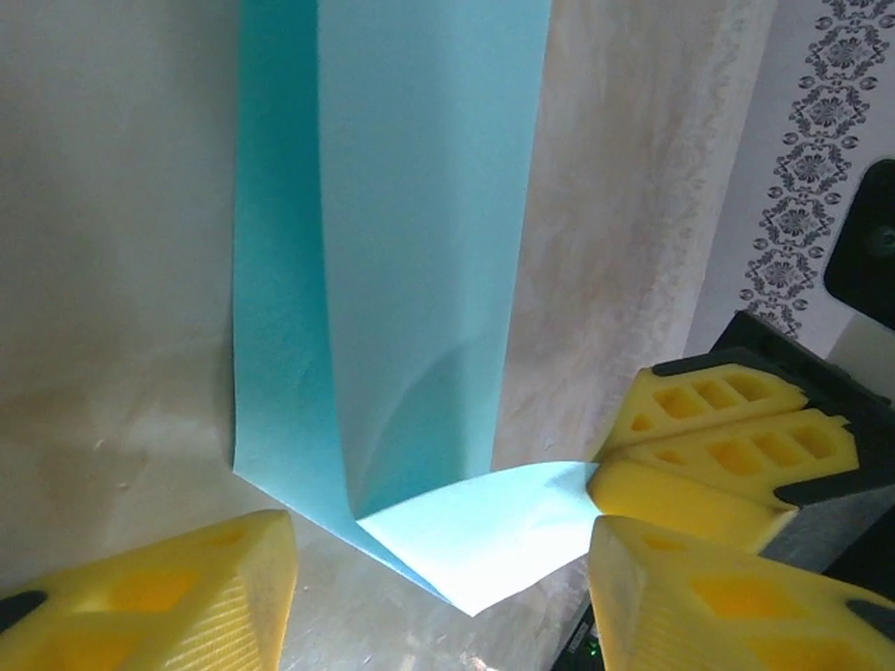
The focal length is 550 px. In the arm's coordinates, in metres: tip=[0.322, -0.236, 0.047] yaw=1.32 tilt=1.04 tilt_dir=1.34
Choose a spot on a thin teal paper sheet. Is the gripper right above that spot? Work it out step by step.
Thin teal paper sheet: at (389, 111)
Spot straight below the gripper: (310, 480)
Gap right in the picture ≈ 0.030 m
Gap up in the picture ≈ 0.065 m
Picture right, in the arm's axes = (cos(yaw), sin(yaw)) = (cos(1.32), sin(1.32)) = (0.248, 0.969)
Picture up, in the arm's axes = (-sin(yaw), cos(yaw)) = (-0.969, 0.248)
Move = gap right · picture right + gap up · picture up = 0.030 · (0.248, 0.969) + 0.065 · (-0.969, 0.248) = (-0.056, 0.045) m
Target = tip + move = (0.322, -0.236) + (-0.056, 0.045) = (0.266, -0.191) m
Length of the move = √((-0.056)² + 0.045²) = 0.072 m
Lined up (within 0.02 m)? 0.072 ≥ 0.02, so no
